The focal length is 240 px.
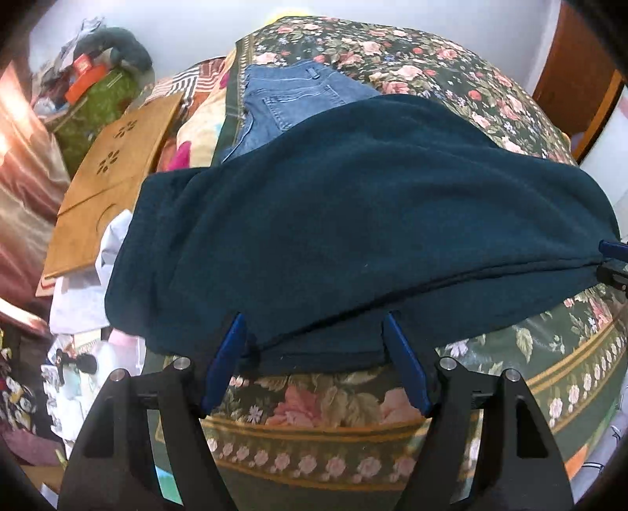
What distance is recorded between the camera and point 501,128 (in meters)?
0.253

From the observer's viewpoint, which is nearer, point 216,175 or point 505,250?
point 505,250

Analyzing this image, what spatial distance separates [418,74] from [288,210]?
0.318m

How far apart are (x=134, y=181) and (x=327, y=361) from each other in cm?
43.2

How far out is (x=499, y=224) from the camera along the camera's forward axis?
0.383ft

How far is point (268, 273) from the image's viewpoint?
13.8 centimetres

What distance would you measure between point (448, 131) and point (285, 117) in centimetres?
22.5

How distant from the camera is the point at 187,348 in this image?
13.2 centimetres

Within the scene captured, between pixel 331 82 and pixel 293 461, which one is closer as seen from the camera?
pixel 293 461

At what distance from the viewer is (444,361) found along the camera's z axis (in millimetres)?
69

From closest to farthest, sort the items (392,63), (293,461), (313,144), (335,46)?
(293,461), (313,144), (392,63), (335,46)

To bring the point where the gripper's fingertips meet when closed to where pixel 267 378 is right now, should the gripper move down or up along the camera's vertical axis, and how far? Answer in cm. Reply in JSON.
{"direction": "down", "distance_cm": 5.2}

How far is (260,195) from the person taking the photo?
16.8cm

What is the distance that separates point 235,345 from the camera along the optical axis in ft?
0.296

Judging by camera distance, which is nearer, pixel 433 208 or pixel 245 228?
pixel 433 208

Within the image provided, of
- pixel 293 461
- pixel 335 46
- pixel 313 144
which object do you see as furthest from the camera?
pixel 335 46

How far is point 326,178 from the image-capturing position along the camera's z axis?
153 millimetres

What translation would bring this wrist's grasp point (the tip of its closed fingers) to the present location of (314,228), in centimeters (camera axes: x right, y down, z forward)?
(0.0, -5.0, 1.2)

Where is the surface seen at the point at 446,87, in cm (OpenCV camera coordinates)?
(21.2, -27.0, 27.9)

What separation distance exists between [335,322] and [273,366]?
42mm

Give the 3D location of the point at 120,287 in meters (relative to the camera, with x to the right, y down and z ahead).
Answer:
(-0.154, 0.027, 0.143)

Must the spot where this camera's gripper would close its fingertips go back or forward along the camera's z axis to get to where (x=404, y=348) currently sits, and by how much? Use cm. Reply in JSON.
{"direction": "back", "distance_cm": 5.2}

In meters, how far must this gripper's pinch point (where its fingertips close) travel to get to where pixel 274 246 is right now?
0.048

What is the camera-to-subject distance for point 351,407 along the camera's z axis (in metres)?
0.104

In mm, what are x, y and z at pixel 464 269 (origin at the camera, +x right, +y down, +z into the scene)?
(76, 8, 108)

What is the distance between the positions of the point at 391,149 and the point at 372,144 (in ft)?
0.053

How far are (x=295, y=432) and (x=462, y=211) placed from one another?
16.4 centimetres
